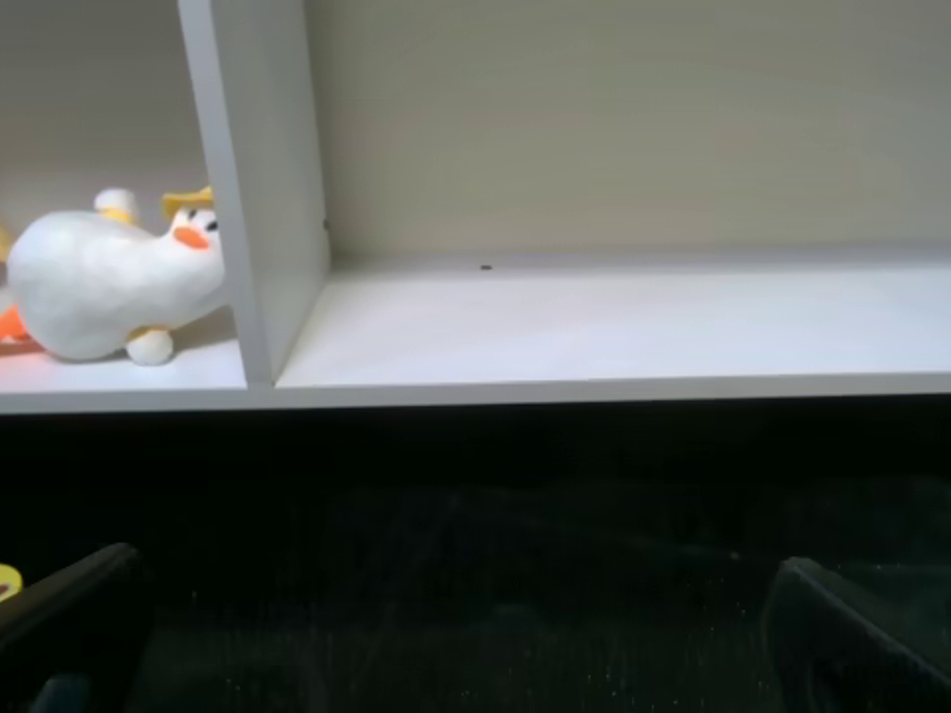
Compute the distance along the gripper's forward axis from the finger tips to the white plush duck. 8.7 in
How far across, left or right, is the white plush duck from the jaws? Left by 6.9 in
